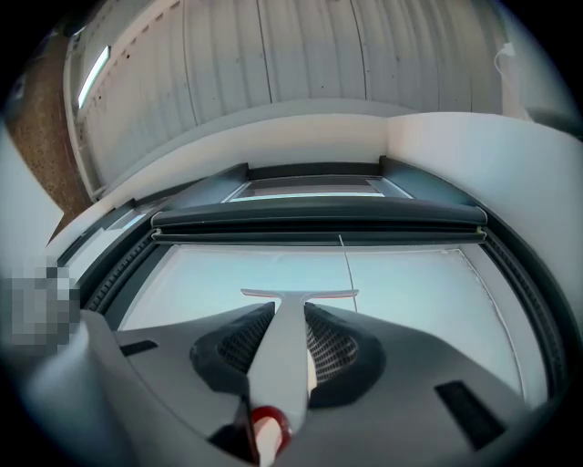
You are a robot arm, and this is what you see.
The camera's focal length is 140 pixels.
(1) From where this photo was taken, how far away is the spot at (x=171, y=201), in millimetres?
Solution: 355 millimetres.
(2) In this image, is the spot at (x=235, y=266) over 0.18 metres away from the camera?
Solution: Yes.
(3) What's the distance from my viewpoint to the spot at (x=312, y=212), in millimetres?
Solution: 209 millimetres.
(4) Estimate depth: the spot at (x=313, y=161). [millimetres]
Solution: 800 millimetres.
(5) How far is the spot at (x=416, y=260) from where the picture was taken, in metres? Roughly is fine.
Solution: 0.23 metres.
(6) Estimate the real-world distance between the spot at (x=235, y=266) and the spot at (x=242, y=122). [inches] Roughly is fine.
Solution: 40 inches.
